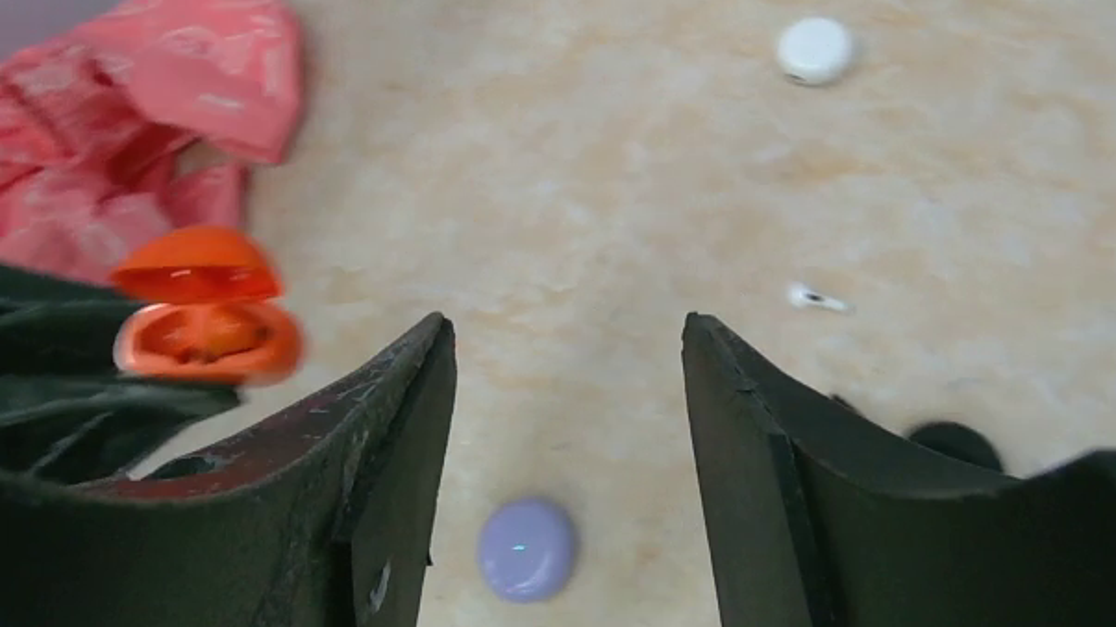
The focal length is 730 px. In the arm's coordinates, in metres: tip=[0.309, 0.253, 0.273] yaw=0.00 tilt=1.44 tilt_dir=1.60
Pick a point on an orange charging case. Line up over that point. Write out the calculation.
Orange charging case: pixel (211, 328)
Spot straight below the gripper: (696, 536)
Offset right in the picture ~ -0.109 m
Offset up in the picture ~ 0.020 m
Picture right, in the arm's axes = (cos(yaw), sin(yaw)) = (cos(0.00), sin(0.00)) = (1.000, 0.000)
Picture up, in the arm's axes = (-sin(yaw), cos(yaw)) = (0.000, 1.000)
Move = offset right * picture right + offset up * picture up = -0.109 * (1.000, 0.000) + 0.020 * (0.000, 1.000) = (-0.109, 0.020) m
Goal = tip + move = (0.309, 0.253) + (-0.109, 0.020) = (0.200, 0.273) m
Length of the move = sqrt((-0.109)**2 + 0.020**2) = 0.111 m
Lined up before the move (within 0.02 m)? 0.111 >= 0.02, so no
